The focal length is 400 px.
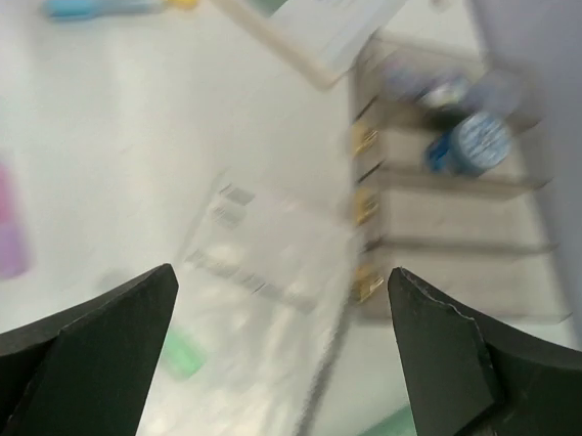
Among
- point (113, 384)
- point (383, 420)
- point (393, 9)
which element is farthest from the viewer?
point (393, 9)

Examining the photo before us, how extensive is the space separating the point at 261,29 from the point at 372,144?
194mm

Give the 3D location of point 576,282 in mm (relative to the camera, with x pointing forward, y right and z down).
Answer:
(499, 366, 83)

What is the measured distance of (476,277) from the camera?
0.472 metres

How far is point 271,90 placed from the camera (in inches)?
18.30

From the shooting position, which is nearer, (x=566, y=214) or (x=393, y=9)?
(x=566, y=214)

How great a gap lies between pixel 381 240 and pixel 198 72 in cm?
26.9

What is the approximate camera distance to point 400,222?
46.3cm

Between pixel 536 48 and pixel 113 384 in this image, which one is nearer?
pixel 113 384

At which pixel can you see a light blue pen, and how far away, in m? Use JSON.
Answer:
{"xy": [94, 6], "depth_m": 0.426}

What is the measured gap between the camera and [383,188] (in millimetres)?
403

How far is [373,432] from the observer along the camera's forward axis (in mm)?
395

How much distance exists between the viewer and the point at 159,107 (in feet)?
1.401

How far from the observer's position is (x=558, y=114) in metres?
0.496

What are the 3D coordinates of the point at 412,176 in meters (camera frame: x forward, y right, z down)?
(0.444, 0.135, -0.046)

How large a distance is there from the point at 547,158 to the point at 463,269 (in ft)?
0.567

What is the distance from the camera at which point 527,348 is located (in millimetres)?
74

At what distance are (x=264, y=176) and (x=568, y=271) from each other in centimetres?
41.3
